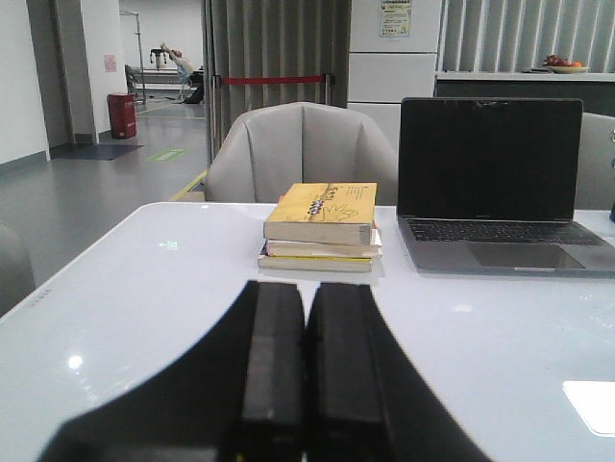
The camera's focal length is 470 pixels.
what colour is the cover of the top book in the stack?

yellowish tan

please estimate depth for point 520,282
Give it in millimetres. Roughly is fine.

605 mm

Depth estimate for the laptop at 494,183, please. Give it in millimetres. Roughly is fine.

812 mm

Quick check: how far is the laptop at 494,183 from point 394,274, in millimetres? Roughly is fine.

307 mm

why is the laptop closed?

it isn't closed, the laptop is open with its screen up.

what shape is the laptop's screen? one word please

rectangular

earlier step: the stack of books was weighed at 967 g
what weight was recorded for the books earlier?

967 g

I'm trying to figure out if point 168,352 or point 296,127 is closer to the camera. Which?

Point 168,352

